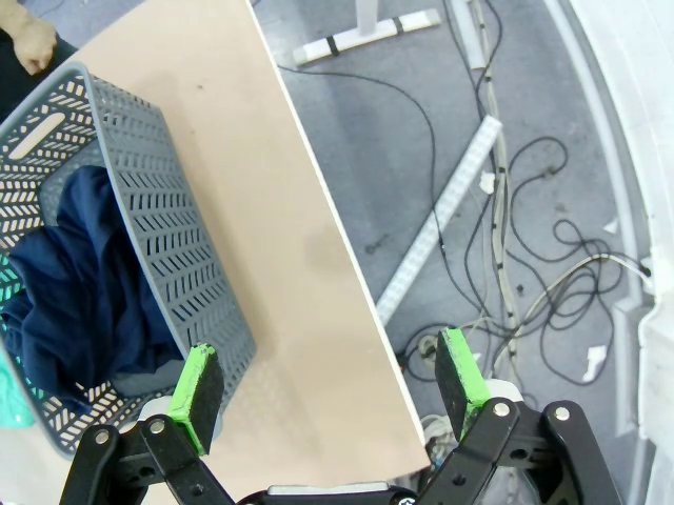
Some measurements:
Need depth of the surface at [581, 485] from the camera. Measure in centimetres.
roughly 6 cm
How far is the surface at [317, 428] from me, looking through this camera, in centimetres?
roughly 37 cm
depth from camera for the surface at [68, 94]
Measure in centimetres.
roughly 24 cm
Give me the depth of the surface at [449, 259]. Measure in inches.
roughly 48 in
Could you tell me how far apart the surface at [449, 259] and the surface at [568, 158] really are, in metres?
roughly 0.56 m
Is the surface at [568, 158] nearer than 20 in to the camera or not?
no
